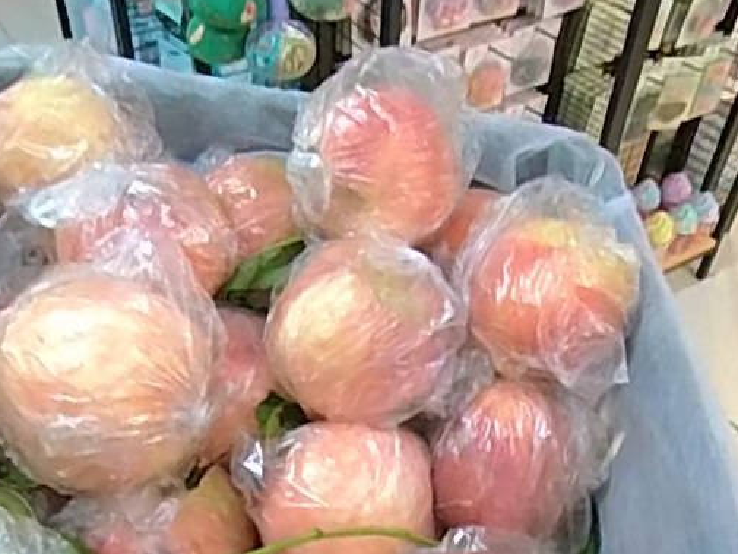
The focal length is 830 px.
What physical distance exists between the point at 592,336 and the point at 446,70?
150 mm

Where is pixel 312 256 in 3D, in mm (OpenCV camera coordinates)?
(-27, -9, 393)

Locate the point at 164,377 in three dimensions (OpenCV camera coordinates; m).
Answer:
(-0.078, 0.038, 0.312)

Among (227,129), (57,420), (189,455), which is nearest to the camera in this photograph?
(57,420)

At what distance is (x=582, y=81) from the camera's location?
1.627 m

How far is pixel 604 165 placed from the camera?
45.2 cm

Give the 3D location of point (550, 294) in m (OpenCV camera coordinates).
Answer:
(0.076, 0.008, 0.349)

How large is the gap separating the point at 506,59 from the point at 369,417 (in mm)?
1163

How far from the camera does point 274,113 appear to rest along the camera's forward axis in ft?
1.487

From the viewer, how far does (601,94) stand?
1.620 metres

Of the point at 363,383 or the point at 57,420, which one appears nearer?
the point at 57,420

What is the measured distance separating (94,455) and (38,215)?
11.6 cm

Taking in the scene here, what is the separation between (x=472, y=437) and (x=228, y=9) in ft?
2.446

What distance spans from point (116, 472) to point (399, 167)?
0.183m

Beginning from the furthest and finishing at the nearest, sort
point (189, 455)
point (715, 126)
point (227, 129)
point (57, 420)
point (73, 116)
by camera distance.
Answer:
point (715, 126)
point (227, 129)
point (73, 116)
point (189, 455)
point (57, 420)

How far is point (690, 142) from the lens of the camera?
6.851 ft

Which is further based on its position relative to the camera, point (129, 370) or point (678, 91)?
point (678, 91)

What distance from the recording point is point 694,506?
0.293 meters

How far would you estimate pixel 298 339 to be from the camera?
1.158ft

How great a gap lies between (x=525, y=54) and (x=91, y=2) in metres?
1.055

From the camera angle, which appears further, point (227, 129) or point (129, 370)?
point (227, 129)

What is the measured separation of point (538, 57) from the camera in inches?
59.99

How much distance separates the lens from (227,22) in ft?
3.270
